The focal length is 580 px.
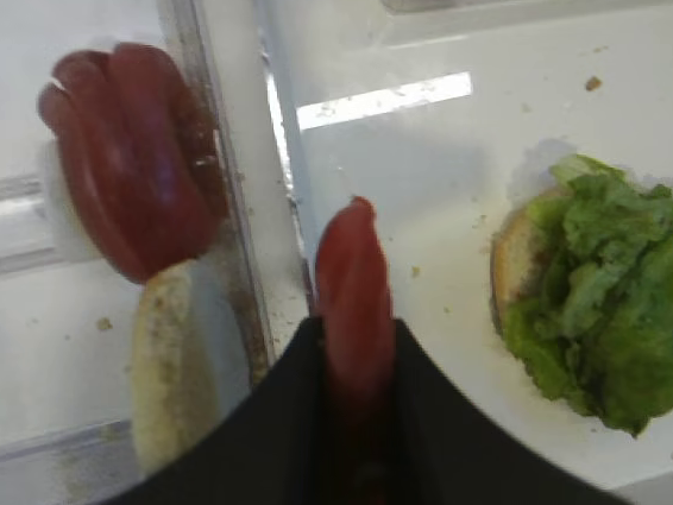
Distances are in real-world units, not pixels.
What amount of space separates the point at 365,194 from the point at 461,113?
0.175 feet

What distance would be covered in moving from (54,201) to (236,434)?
0.132 meters

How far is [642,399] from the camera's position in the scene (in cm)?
22.7

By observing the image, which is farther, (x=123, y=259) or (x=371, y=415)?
(x=123, y=259)

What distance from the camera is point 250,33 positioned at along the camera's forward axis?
231 mm

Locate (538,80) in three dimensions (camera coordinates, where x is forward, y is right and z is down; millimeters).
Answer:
(244, 86, -73)

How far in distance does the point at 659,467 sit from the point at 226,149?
0.235 meters

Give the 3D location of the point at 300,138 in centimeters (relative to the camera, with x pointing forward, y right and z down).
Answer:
(23.6, -1.5, -4.7)

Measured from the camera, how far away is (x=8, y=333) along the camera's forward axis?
229 millimetres

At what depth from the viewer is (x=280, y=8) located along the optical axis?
9.13 inches

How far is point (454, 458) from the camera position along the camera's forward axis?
0.069 m

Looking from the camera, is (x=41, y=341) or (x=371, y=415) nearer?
(x=371, y=415)

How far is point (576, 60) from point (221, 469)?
0.238 m

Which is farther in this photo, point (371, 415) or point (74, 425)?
point (74, 425)

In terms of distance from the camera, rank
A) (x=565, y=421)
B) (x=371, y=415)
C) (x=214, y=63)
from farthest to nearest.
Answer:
(x=565, y=421) → (x=214, y=63) → (x=371, y=415)

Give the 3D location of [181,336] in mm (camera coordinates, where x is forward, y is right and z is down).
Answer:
(163, -42, 23)

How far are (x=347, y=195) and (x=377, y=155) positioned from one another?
2.1cm

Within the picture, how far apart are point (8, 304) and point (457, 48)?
20.5 cm

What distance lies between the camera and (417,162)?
24.1 cm

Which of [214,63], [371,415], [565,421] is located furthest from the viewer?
[565,421]

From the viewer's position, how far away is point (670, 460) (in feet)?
0.865

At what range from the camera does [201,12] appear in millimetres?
229

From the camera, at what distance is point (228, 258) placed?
0.775 feet
